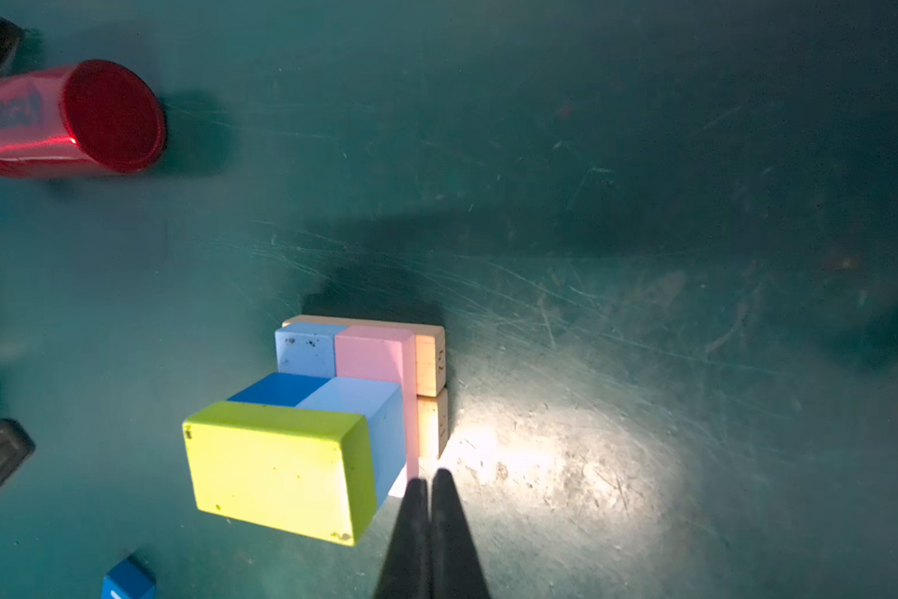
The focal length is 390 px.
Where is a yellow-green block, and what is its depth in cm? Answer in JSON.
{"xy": [282, 464], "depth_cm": 11.2}
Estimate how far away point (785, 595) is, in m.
0.138
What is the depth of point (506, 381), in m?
0.163
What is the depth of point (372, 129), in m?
0.168
